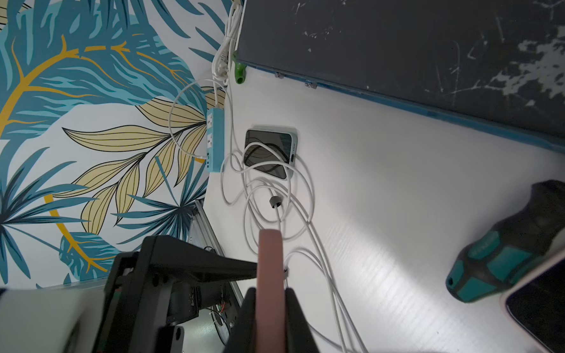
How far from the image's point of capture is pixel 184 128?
612 millimetres

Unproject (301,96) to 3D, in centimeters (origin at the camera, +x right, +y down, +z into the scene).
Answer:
(2.9, -11.5, 33.5)

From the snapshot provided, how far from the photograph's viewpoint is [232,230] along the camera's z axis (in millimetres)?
514

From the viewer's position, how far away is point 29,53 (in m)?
0.381

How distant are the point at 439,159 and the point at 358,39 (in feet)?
0.423

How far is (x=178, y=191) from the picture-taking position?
2.268 feet

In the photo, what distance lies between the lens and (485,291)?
15.8 cm

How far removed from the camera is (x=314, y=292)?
12.07 inches

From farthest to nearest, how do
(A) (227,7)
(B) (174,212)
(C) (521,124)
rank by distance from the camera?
1. (B) (174,212)
2. (A) (227,7)
3. (C) (521,124)

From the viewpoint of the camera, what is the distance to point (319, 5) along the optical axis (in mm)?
253

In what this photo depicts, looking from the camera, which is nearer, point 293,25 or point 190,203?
point 293,25

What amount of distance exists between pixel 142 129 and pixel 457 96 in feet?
2.090

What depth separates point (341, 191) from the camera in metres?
0.273

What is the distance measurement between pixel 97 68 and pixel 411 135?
610mm

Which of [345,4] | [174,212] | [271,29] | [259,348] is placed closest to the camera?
[259,348]

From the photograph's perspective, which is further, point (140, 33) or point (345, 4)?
point (140, 33)

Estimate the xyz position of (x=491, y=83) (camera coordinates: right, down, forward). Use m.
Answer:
(0.130, -0.054, 0.142)

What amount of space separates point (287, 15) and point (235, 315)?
0.536m

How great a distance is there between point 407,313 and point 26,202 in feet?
2.579

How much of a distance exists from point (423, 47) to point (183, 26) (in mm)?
543

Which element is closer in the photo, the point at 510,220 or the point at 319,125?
the point at 510,220

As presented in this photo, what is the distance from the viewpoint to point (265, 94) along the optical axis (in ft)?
1.346

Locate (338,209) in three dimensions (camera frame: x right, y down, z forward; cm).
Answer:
(7.0, 3.9, 27.7)
